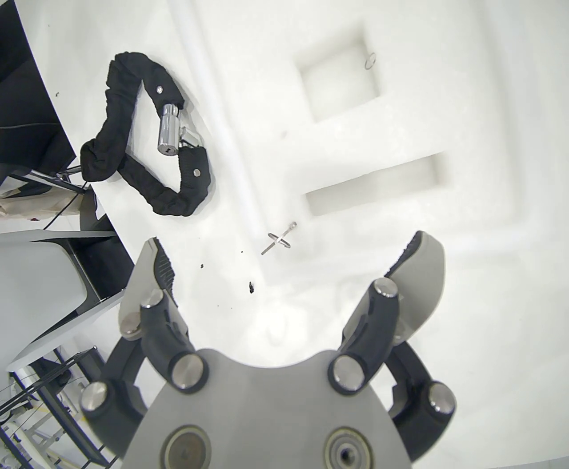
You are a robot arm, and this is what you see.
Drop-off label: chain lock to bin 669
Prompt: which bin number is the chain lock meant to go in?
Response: bin 669

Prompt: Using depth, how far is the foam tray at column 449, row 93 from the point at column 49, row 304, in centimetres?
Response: 59.0 centimeters.

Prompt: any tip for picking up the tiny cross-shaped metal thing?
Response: Close the fingertips slowly and lightly right at the surface, since it's thin and easy to knock away.

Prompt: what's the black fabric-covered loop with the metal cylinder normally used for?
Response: It looks like a chain lock, used to secure things like a bike against theft.

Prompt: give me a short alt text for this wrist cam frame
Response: Gripper above white recessed surface, black lock nearby

